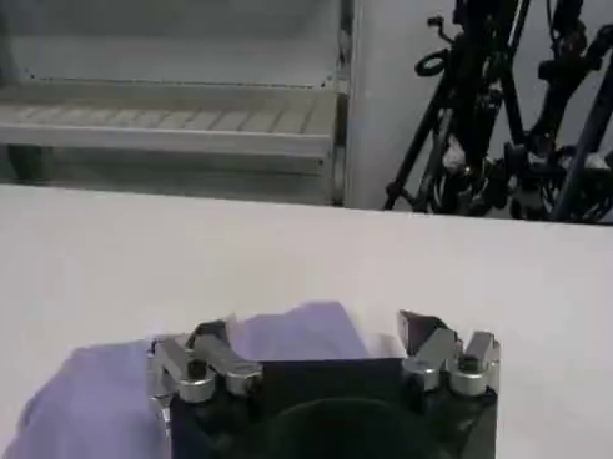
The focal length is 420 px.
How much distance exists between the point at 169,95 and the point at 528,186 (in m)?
0.839

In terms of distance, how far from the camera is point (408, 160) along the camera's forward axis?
3.420 feet

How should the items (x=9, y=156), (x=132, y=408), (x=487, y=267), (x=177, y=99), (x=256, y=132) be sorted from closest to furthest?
(x=132, y=408) < (x=487, y=267) < (x=256, y=132) < (x=177, y=99) < (x=9, y=156)

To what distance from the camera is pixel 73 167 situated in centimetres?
120.0

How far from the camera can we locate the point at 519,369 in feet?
0.698

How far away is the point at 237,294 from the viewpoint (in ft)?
0.872

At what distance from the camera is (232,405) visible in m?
0.122

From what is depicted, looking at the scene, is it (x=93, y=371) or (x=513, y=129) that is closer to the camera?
(x=93, y=371)

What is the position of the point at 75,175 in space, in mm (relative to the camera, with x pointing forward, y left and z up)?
(1214, 678, 159)

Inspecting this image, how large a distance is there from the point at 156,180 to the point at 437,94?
793mm

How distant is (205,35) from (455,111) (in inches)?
25.24

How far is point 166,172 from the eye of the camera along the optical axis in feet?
3.849

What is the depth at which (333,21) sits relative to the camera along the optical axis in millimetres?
960

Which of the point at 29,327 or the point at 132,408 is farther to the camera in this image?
the point at 29,327

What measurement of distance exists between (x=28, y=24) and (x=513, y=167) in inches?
48.10

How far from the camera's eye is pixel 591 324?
0.241 m

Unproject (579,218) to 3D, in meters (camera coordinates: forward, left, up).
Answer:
(0.866, -0.580, 0.022)

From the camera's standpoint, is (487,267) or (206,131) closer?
(487,267)

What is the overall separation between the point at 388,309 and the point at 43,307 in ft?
0.705

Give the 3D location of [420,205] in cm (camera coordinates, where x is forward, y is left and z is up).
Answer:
(80.2, -22.0, 4.7)

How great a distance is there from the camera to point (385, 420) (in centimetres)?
11.5

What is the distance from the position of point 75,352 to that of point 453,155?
731 mm

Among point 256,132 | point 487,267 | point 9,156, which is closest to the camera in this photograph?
point 487,267
